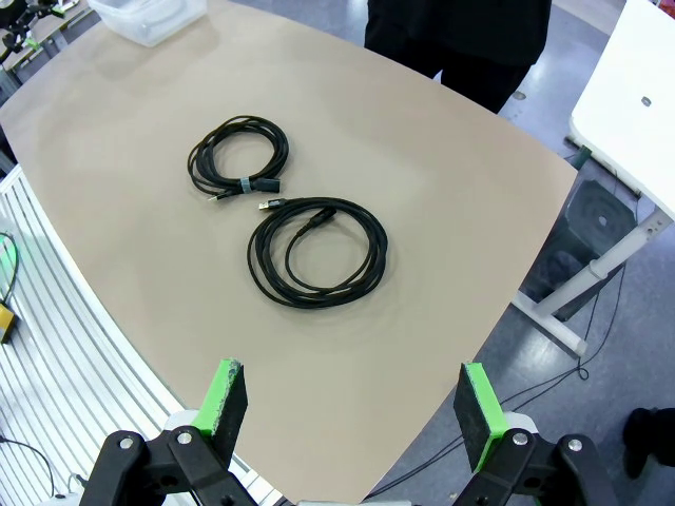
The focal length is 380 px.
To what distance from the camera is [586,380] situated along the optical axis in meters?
1.114

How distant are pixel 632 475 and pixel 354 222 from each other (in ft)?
4.729

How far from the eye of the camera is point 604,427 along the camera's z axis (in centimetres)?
103.9

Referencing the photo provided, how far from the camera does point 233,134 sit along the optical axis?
21.57 inches

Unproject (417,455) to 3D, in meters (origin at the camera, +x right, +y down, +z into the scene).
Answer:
(0.240, 0.599, 1.057)

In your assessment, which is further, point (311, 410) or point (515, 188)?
point (515, 188)

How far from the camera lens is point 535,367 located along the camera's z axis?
115.3 centimetres

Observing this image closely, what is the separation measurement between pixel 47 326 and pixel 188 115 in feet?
1.611

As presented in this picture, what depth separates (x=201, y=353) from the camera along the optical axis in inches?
16.58

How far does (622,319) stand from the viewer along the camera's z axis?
1184 millimetres

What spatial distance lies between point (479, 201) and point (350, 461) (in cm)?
35.8

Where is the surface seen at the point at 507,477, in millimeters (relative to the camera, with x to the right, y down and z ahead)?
(41, 53, 76)

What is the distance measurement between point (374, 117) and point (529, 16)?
0.362 meters

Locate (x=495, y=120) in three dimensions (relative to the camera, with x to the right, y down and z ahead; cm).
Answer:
(24.4, -21.9, 53.8)

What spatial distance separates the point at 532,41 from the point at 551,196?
34.1 centimetres

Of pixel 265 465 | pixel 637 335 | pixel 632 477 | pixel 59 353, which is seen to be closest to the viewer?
pixel 265 465

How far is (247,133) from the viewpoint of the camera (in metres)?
0.547

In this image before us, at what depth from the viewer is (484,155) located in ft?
1.680

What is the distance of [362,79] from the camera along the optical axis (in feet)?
1.912

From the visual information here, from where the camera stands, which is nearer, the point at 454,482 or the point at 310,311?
the point at 310,311

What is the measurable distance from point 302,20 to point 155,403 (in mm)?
2260

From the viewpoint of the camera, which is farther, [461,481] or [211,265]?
[461,481]

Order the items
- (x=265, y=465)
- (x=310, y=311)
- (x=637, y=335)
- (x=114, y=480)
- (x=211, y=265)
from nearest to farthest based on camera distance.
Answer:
(x=114, y=480) < (x=265, y=465) < (x=310, y=311) < (x=211, y=265) < (x=637, y=335)
